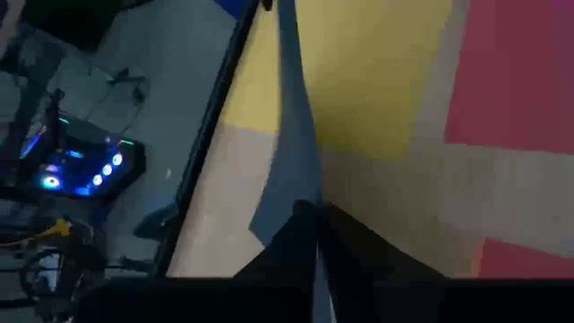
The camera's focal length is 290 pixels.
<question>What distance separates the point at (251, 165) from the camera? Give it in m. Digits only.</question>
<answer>0.42</answer>
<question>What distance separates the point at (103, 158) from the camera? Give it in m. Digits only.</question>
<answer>1.92</answer>
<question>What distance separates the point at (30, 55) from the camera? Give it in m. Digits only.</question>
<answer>2.03</answer>
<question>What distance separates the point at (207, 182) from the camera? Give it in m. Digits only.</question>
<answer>0.46</answer>
